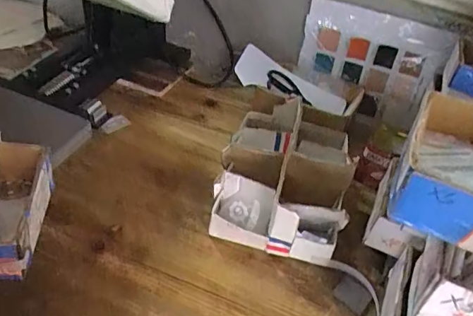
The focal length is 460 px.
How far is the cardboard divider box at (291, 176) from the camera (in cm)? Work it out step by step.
Endpoints: (299, 98), (262, 250)
Physical span ≈ 28.0 cm
Span in the image = √((299 − 262)² + (250 − 98)²) = 156 px
Distance from the camera = focal length × physical span / span in the image = 460 × 28.0 / 156 = 82.6 cm
